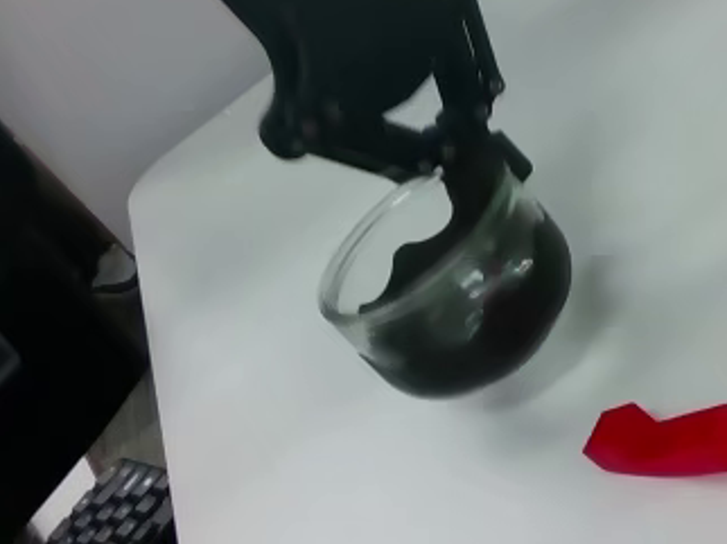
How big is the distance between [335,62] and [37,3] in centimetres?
42.1

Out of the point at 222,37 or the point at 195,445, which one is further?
the point at 222,37

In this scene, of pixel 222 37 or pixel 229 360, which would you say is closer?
pixel 229 360

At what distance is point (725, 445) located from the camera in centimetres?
37.1

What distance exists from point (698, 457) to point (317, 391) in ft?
0.631

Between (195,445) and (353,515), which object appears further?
(195,445)

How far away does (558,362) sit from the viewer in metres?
0.452

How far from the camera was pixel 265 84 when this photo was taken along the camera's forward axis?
80.6cm

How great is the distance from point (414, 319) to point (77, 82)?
1.511 ft

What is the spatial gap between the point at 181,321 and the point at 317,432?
15.5cm

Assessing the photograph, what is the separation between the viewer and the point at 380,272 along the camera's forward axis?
1.485ft

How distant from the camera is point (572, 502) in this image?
0.403 meters

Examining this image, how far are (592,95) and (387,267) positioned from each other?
0.155m

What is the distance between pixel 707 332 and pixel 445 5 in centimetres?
13.0

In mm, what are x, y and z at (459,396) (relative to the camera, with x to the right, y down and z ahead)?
(30, 39, 428)

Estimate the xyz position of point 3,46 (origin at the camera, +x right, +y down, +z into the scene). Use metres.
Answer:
(-0.203, -0.128, 0.790)

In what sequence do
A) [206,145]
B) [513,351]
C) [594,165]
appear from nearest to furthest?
1. [513,351]
2. [594,165]
3. [206,145]

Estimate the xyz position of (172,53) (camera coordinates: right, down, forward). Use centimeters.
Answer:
(-11.3, -13.0, 81.8)

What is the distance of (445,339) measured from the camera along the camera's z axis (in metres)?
0.408

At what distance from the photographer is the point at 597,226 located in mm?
492

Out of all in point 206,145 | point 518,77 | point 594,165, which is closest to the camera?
point 594,165

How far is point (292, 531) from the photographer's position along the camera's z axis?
479 mm

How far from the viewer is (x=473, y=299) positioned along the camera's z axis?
0.404 m
